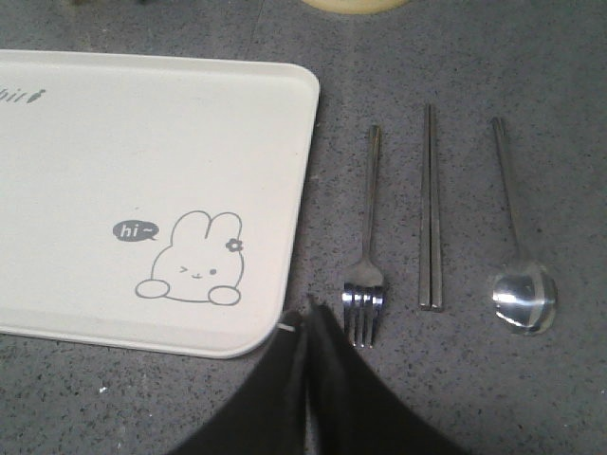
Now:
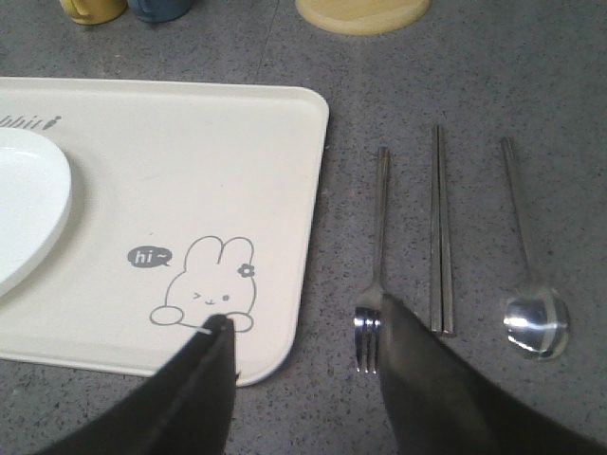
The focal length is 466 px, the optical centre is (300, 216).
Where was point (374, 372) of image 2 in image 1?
[361, 345]
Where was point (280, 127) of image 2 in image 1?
[270, 104]
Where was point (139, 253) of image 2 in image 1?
[125, 227]
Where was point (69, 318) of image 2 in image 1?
[52, 290]
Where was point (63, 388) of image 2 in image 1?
[45, 360]
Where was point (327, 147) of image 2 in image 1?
[318, 125]
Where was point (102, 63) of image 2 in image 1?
[89, 37]
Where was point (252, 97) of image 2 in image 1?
[243, 73]
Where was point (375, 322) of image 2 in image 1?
[363, 297]
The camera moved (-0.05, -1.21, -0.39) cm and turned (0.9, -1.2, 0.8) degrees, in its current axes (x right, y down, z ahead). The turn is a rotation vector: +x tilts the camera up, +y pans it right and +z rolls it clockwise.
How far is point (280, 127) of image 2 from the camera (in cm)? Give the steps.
In image 1: (270, 104)
Lens distortion: small
Without the rotation = (270, 104) rotated by (-0.9, 1.2, -0.8) degrees = (278, 112)
Parallax in y = 112 - 127 = -15 px
Pixels from centre = 112 - 216 = -104 px
Depth = (focal length × move down - pixels from centre × move ahead) / parallax = (466 × (-1.21) - (-104) × (-0.39)) / (-15) = (-563.86 - 40.56) / (-15) = -604.42 / (-15) = 40.3 cm
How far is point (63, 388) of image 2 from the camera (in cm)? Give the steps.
In image 1: (45, 360)
Lens distortion: small
Without the rotation = (45, 360) rotated by (-0.9, 1.2, -0.8) degrees = (58, 370)
Parallax in y = 370 - 388 = -18 px
Pixels from centre = 370 - 216 = 154 px
Depth = (focal length × move down - pixels from centre × move ahead) / parallax = (466 × (-1.21) - 154 × (-0.39)) / (-18) = (-563.86 - (-60.06)) / (-18) = -503.8 / (-18) = 28.0 cm
